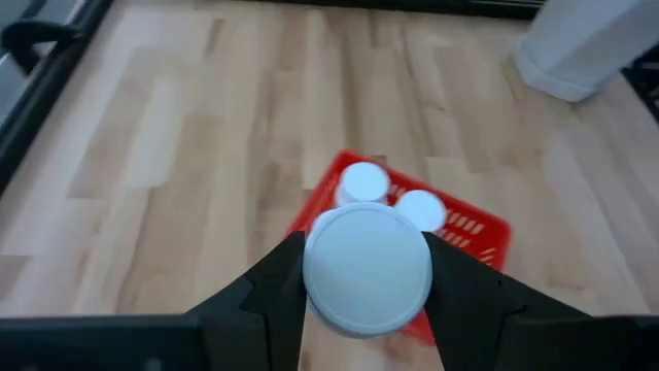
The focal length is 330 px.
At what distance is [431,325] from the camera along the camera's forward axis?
9.2cm

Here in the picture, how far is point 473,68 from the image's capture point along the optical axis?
1.482 ft

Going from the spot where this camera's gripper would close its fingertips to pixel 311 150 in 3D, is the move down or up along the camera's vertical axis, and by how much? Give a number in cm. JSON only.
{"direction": "up", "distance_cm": 5.9}

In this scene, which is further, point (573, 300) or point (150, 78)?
point (150, 78)

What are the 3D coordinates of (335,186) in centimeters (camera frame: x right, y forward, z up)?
(0.2, 28.2, 0.2)

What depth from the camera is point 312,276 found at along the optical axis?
3.46 inches

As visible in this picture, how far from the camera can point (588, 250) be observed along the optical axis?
32.0cm

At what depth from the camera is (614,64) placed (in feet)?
1.253

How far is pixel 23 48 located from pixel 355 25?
1.342 feet

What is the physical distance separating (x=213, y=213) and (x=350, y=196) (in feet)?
0.455

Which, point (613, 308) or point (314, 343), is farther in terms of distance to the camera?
point (613, 308)

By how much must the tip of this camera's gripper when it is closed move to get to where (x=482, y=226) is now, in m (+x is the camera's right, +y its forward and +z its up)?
(0.113, 0.163, -0.012)

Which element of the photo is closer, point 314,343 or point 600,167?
point 314,343

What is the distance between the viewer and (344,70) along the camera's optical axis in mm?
428

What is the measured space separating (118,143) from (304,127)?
0.192 meters

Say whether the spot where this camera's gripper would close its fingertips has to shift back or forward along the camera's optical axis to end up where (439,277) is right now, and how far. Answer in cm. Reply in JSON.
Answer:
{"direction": "back", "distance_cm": 2.4}

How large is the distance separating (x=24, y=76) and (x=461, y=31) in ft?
1.880

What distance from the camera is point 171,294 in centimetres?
26.9

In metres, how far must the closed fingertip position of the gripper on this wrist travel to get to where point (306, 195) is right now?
0.221

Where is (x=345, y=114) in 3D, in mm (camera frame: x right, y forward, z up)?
(15, 387, 85)

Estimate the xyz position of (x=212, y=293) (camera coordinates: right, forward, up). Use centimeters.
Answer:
(-9.8, 27.2, -8.5)

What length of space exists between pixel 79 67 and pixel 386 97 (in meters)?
0.369

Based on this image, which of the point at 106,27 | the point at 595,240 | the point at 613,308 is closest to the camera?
the point at 613,308

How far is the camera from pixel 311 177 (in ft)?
1.111

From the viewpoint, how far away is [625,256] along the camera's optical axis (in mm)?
321

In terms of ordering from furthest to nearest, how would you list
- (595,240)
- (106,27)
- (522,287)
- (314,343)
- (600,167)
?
(106,27), (600,167), (595,240), (314,343), (522,287)

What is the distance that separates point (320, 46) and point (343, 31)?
0.050 m
